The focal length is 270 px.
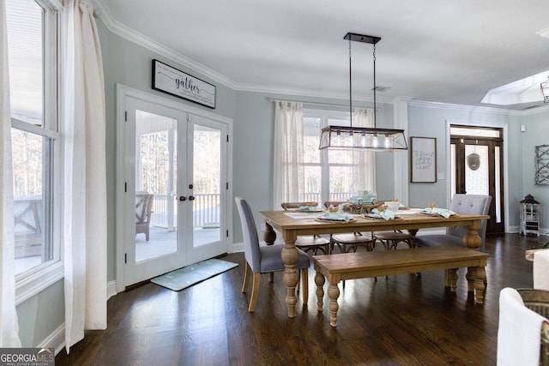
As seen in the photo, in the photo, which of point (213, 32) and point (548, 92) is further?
point (548, 92)

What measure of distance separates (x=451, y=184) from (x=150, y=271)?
5.52 m

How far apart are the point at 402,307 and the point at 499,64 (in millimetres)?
3446

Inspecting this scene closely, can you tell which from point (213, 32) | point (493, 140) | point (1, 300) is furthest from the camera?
point (493, 140)

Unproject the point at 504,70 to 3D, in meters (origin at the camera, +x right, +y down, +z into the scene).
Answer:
(3.20, -1.56, 3.74)

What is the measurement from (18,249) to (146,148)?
5.25 feet

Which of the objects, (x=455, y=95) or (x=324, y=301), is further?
(x=455, y=95)

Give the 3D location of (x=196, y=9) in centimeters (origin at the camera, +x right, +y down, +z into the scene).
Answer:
(-70, -157, 243)

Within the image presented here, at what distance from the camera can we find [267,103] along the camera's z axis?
439 centimetres

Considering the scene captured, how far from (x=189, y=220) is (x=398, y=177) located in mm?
3690

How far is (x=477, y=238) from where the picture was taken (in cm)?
270

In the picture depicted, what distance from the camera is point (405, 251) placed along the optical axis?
255 centimetres

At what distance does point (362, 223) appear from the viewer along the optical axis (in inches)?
89.7

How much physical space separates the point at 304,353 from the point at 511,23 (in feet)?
11.5

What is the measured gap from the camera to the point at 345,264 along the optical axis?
2.15 meters

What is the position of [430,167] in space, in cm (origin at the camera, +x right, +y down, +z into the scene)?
(297, -29, 513)

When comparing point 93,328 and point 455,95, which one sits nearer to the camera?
point 93,328

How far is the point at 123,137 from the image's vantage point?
8.91 feet

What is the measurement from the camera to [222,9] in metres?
2.41

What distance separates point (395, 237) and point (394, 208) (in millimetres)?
409

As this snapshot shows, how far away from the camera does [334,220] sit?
7.51ft

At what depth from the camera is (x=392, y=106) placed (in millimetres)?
4934

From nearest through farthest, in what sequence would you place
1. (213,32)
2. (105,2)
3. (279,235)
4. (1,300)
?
1. (1,300)
2. (105,2)
3. (213,32)
4. (279,235)
